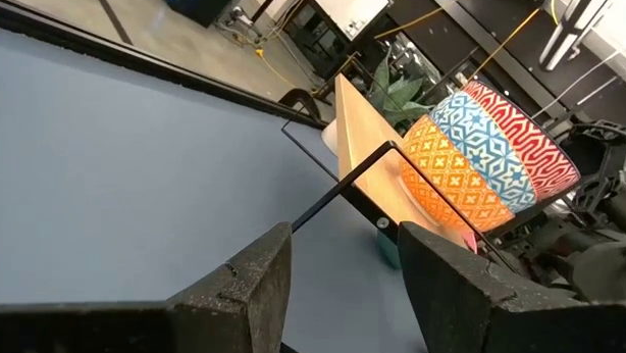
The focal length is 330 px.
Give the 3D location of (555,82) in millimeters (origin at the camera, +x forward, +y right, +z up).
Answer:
(2642, 1969, 767)

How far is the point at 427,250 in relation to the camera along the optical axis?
8.3 centimetres

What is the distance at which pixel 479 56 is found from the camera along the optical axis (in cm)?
273.8

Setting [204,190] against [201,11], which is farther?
[201,11]

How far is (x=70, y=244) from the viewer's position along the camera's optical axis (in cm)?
18.8

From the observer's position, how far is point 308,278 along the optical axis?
1.147 ft

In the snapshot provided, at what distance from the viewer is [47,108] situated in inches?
9.51

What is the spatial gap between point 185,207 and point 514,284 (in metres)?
0.257

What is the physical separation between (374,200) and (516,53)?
10.456 ft

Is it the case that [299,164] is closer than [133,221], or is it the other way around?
[133,221]

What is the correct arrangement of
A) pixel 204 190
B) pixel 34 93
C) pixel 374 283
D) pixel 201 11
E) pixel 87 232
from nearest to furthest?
pixel 87 232 < pixel 34 93 < pixel 204 190 < pixel 374 283 < pixel 201 11

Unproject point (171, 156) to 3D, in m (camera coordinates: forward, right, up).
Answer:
(0.308, -0.131, 0.018)

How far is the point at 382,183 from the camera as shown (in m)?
0.233

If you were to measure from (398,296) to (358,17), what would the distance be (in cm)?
271.4

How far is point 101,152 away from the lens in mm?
251

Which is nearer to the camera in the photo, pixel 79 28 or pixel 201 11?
pixel 79 28

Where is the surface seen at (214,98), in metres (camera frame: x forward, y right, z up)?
(0.469, -0.140, 0.111)

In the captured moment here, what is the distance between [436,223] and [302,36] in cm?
297.0

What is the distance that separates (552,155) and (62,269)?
0.312m

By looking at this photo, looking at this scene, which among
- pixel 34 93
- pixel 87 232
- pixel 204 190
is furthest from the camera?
pixel 204 190

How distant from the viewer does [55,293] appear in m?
0.166

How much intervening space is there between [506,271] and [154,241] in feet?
0.730

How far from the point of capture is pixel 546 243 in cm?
38.0
